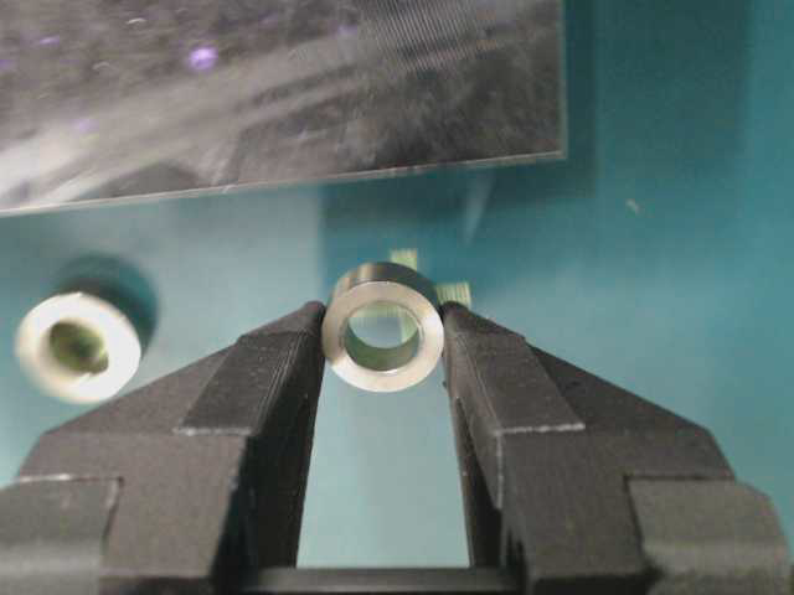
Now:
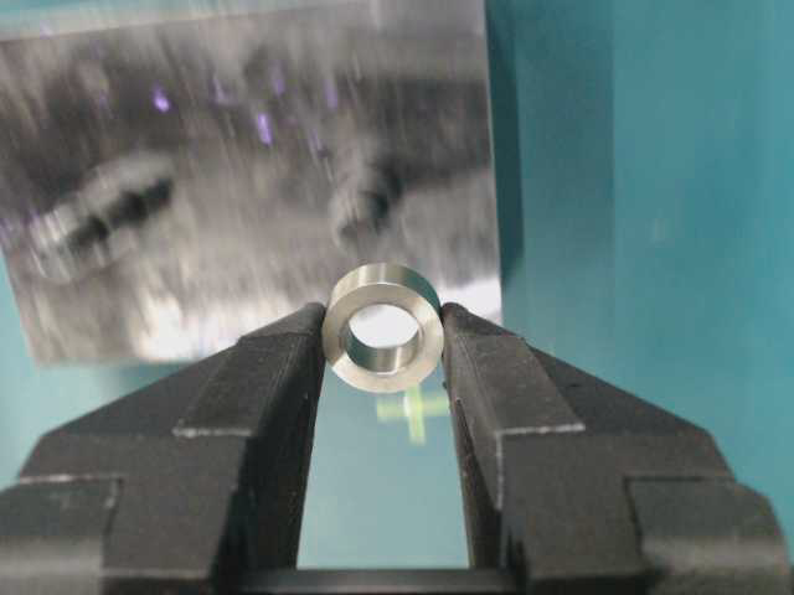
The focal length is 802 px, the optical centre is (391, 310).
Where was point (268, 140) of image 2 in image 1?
out of view
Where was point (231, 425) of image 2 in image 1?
on the gripper
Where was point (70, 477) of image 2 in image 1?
on the gripper
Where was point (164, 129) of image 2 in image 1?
out of view
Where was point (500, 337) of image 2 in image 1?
on the gripper
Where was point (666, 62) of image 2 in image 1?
out of view
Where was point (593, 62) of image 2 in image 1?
out of view
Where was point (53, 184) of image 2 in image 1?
out of view
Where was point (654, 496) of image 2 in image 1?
on the gripper
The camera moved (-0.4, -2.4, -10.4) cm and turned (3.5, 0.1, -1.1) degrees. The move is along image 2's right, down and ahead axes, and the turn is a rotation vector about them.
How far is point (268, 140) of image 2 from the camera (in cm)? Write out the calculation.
In image 1: out of view, so can't triangulate
Depth by eye ~ 22.5 cm
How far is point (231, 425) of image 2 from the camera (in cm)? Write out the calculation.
In image 1: it moves with the camera, so can't triangulate
Depth by eye ~ 9.3 cm
